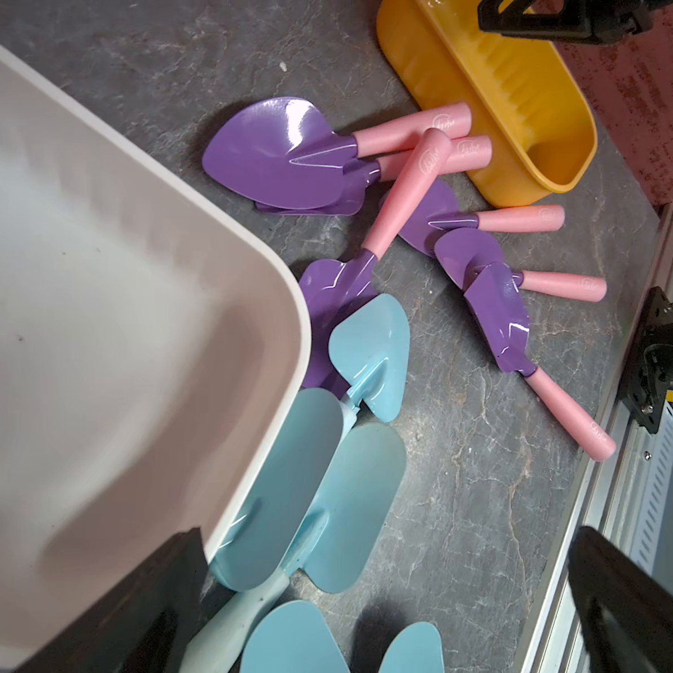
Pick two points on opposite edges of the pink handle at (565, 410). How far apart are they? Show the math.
True size ≈ 10.3 cm
Edges: (532, 374), (609, 457)
Size in the image = √((609 − 532)² + (457 − 374)²) = 113 px
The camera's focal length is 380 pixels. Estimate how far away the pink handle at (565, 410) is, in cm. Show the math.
Depth = focal length × true size ÷ size in the image = 380 × 10.3 ÷ 113 = 34.6 cm
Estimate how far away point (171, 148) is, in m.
0.24
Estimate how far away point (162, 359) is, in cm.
20.8
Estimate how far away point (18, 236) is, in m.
0.19
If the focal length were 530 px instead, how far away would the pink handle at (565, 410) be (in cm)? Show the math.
Depth = focal length × true size ÷ size in the image = 530 × 10.3 ÷ 113 = 48.3 cm
